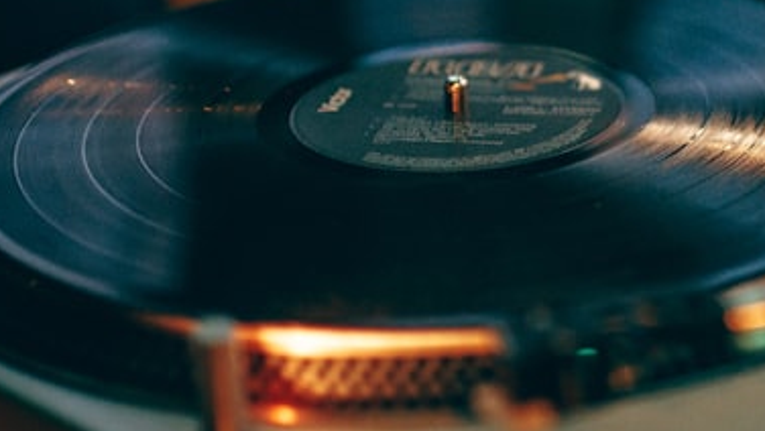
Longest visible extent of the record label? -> Roughly 110 millimetres
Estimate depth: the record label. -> Roughly 814 millimetres
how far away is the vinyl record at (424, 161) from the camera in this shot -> Roughly 783 millimetres
